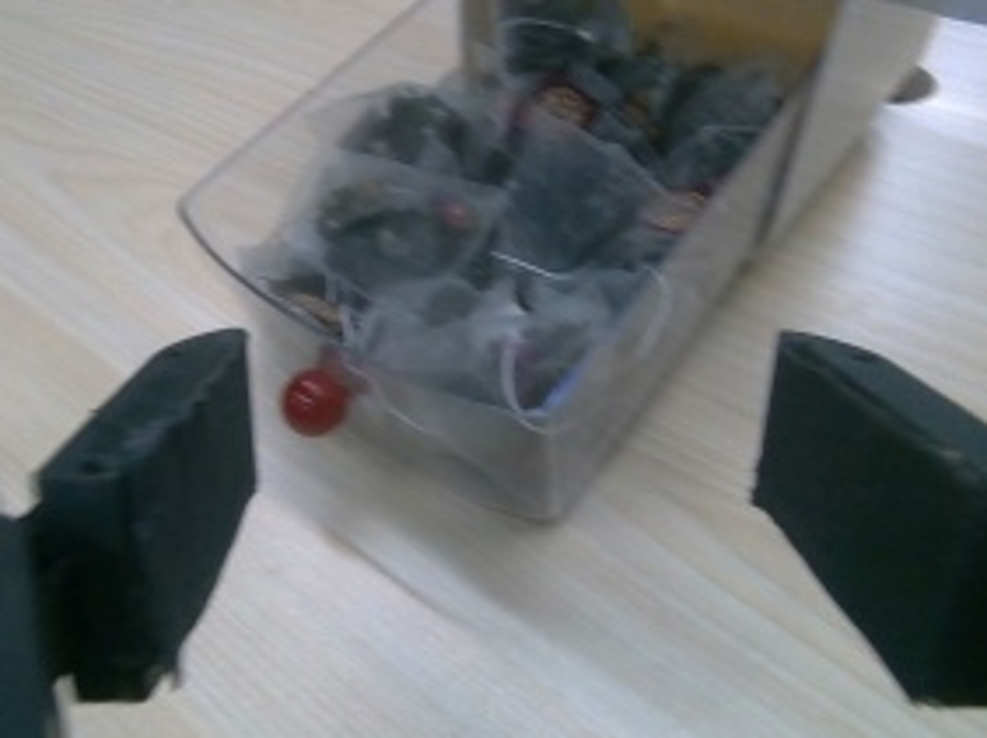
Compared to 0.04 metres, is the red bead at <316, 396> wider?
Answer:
no
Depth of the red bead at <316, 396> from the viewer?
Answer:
The camera sees the red bead at <316, 396> at a depth of 18.9 centimetres.
